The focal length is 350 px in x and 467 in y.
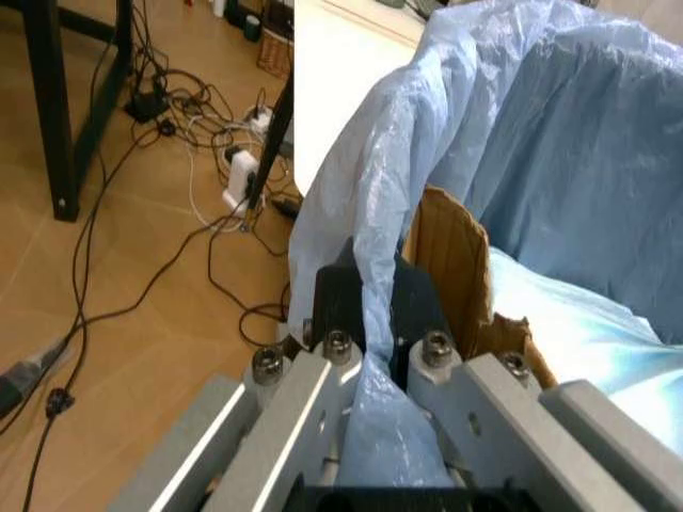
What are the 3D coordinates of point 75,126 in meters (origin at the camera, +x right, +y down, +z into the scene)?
(-0.976, -0.364, 1.254)

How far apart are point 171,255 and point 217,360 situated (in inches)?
12.96

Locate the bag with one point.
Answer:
(374, 244)

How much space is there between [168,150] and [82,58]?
523 mm

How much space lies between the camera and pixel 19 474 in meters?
0.727

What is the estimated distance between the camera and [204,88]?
171.5 cm

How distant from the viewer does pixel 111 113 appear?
53.69 inches

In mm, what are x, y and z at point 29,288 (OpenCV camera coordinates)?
(-836, 59, 918)

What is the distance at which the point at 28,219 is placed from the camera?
39.99 inches

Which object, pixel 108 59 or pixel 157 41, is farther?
pixel 157 41

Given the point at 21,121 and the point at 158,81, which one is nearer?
the point at 21,121

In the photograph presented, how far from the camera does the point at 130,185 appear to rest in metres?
1.228

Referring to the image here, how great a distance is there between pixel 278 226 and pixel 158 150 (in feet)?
1.711

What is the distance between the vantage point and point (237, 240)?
4.230 feet

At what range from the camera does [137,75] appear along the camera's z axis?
5.012 ft

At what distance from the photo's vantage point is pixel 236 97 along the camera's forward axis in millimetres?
1790

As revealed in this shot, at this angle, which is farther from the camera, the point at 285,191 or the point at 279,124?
the point at 285,191

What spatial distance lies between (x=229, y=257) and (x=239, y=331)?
0.233 m
